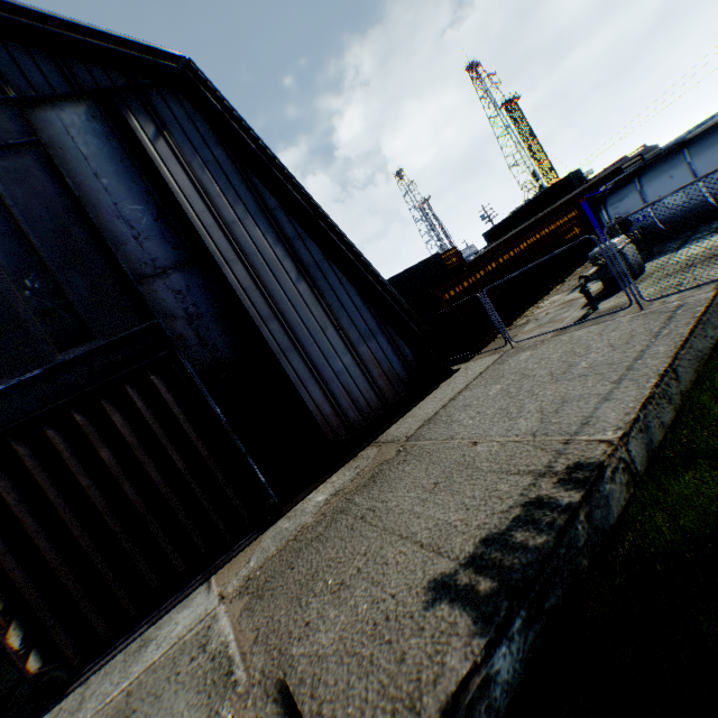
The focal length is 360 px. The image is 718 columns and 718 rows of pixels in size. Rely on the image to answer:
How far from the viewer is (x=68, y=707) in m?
5.48

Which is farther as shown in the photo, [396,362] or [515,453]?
[396,362]

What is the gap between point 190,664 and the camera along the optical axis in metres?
4.69

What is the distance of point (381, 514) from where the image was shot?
5.47 metres

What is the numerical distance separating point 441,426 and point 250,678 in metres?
5.02

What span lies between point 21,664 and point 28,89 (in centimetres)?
1116

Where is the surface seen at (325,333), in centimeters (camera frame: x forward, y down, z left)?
(970, -68, 89)

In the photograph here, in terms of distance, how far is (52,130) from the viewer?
25.7 feet

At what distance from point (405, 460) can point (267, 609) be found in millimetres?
3278

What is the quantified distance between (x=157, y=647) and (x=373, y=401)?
21.3 feet

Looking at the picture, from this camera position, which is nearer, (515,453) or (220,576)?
(515,453)

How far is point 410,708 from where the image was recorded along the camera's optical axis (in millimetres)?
2602

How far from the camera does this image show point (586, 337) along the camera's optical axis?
7461mm

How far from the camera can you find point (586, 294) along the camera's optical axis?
10.5m

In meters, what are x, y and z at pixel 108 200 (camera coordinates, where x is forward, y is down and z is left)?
(8.03, -3.55, 5.61)

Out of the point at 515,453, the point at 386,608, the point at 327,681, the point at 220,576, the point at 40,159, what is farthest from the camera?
the point at 40,159

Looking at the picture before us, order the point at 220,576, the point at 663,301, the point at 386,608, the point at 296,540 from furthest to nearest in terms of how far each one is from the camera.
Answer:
the point at 663,301
the point at 220,576
the point at 296,540
the point at 386,608

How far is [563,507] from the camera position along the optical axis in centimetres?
353

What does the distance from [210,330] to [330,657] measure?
6860 millimetres

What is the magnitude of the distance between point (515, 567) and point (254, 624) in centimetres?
354

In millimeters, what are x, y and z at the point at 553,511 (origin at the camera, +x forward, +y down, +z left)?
(3562, 1508, -1932)

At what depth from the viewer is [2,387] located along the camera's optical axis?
6.43 m

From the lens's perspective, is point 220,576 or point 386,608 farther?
point 220,576
